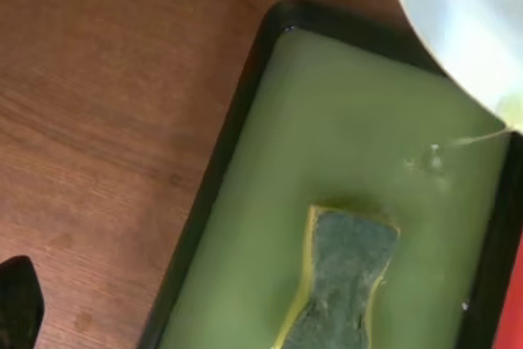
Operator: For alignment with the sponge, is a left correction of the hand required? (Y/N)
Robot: N
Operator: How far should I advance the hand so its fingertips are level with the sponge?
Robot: 13.2 centimetres
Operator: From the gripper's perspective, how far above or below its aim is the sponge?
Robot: 18.2 centimetres down
